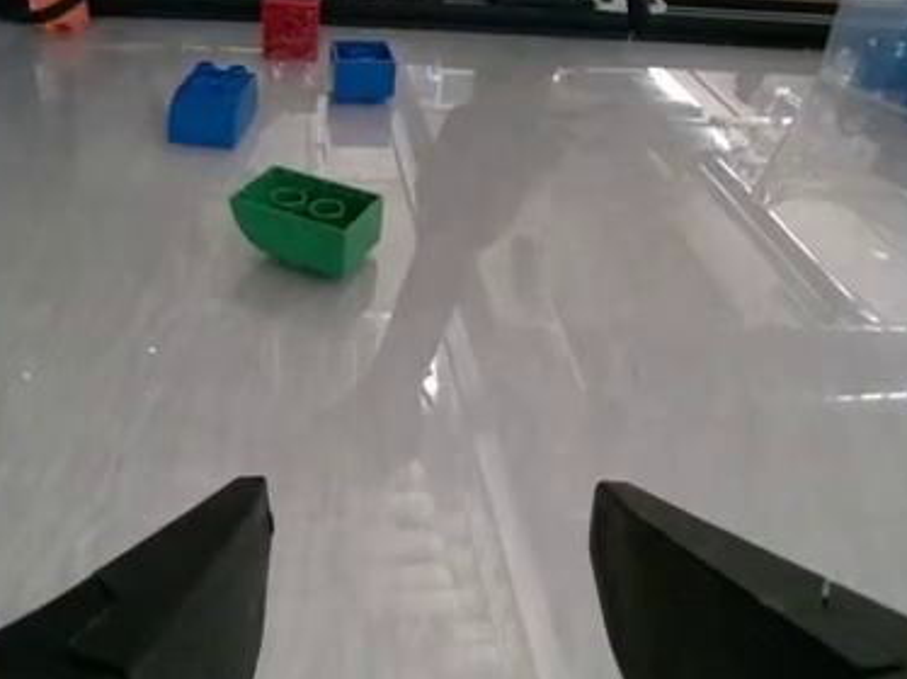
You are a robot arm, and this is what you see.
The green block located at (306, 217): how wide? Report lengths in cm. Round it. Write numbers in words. four centimetres
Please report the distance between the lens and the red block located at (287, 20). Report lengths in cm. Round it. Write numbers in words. forty-five centimetres
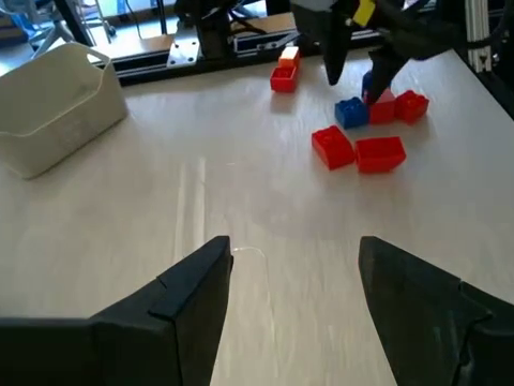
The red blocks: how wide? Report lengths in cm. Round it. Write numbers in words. five centimetres
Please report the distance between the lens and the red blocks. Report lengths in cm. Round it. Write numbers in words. thirty-seven centimetres
